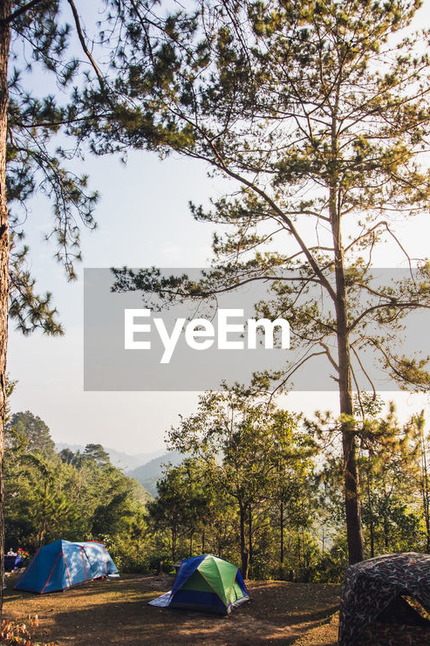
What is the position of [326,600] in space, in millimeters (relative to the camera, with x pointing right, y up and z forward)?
(2843, -7134, 12882)

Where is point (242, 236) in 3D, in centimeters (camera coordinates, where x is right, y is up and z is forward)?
(66, 213, 1243)

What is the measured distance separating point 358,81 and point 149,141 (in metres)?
5.26

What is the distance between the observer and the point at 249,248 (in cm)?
1246

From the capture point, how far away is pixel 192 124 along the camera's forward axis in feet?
27.9

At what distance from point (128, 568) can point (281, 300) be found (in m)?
13.6

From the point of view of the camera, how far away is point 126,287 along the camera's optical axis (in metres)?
11.4

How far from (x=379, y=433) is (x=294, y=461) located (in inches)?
76.7

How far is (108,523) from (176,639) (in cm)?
3081

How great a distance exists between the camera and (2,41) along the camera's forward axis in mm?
5408

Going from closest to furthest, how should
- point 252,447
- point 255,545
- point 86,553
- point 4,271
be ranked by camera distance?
1. point 4,271
2. point 252,447
3. point 86,553
4. point 255,545

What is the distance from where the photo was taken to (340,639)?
7.82 m

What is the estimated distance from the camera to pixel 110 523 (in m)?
38.3

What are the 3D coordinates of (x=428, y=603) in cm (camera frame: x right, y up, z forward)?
(301, -399, 717)

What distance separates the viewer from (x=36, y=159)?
8.28 meters

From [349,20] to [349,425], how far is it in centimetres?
788

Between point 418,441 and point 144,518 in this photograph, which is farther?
point 144,518

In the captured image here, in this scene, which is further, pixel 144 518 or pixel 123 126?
pixel 144 518

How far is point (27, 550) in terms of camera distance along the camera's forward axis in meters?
24.4

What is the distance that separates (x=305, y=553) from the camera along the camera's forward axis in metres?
28.7

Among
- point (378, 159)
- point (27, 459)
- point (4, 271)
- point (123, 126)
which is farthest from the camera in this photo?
point (27, 459)

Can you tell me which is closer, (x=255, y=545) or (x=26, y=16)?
(x=26, y=16)

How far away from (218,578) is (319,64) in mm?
11649
